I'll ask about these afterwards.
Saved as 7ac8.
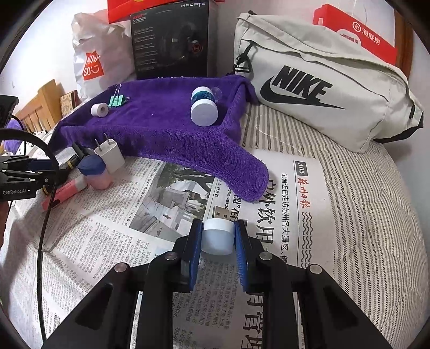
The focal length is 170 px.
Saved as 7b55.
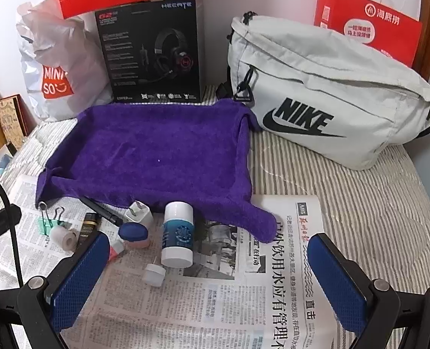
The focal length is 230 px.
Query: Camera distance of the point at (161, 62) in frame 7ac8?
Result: ~316 mm
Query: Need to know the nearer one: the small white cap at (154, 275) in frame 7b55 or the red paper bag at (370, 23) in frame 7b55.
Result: the small white cap
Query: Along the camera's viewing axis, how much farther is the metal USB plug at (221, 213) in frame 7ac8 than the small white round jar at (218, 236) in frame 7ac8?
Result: ~25 mm
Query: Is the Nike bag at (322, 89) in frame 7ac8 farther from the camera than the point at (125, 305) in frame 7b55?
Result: no
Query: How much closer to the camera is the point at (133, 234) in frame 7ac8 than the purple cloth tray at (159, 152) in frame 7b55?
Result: 264 mm
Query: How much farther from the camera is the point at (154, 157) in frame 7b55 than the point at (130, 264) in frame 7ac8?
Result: 272 mm
